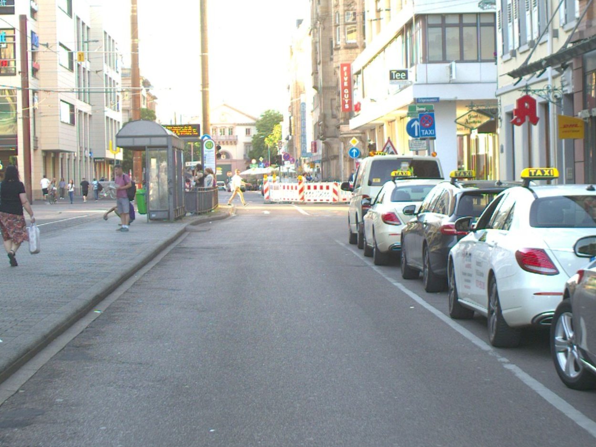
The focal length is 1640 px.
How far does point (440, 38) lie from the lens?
2420 inches

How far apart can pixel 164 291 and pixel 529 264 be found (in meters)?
9.04

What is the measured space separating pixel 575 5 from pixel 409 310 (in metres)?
20.0

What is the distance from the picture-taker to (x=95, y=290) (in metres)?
20.3

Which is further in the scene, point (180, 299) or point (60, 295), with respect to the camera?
point (180, 299)

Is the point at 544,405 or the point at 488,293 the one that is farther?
the point at 488,293

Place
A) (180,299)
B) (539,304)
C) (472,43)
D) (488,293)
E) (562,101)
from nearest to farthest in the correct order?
(539,304), (488,293), (180,299), (562,101), (472,43)

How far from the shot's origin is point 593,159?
113 ft

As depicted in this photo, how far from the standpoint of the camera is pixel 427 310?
19108mm

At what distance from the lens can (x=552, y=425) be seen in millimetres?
10325

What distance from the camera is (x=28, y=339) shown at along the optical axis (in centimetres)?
1420

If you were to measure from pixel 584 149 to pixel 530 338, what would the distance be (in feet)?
76.7

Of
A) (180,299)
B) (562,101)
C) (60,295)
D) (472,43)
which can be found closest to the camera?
(60,295)

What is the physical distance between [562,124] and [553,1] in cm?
300

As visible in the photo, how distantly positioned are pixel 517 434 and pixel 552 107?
90.7 ft

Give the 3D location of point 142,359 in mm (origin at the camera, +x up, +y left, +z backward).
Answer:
(-1131, 1310, -13755)

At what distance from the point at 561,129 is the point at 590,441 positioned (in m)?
31.5

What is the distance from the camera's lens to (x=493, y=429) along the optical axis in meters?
10.3

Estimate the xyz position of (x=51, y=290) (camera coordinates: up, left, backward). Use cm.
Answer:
(-83, 304, -2020)

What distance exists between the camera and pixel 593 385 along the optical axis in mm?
11756

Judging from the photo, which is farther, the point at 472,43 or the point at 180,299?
the point at 472,43

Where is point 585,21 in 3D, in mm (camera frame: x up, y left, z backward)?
(4483, -6428, -36642)

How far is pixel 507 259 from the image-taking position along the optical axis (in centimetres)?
1462
